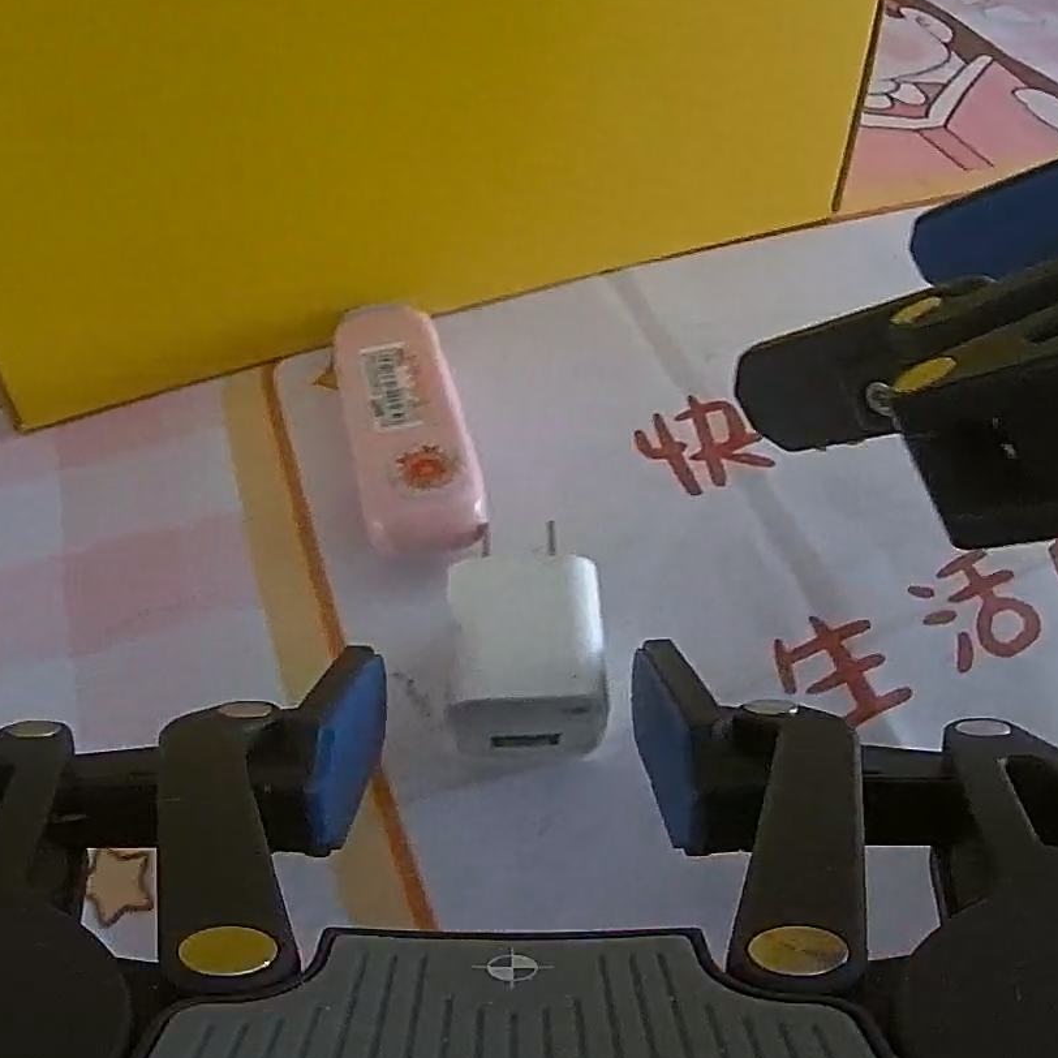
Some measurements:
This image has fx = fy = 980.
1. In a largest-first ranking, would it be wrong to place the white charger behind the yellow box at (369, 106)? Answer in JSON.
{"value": "no"}
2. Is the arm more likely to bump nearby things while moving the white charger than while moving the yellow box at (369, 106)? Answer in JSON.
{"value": "no"}
